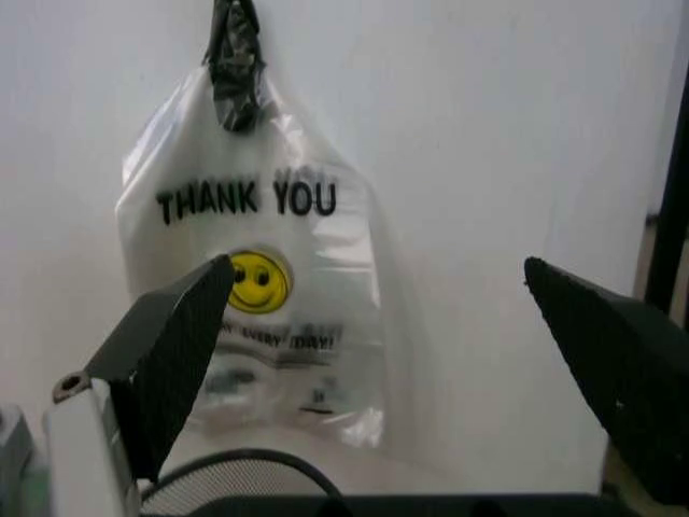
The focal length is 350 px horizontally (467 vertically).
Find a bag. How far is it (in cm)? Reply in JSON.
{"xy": [228, 175], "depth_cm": 44.4}
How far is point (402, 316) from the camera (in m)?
0.476
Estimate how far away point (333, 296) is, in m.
0.421
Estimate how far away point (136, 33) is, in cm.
42.3
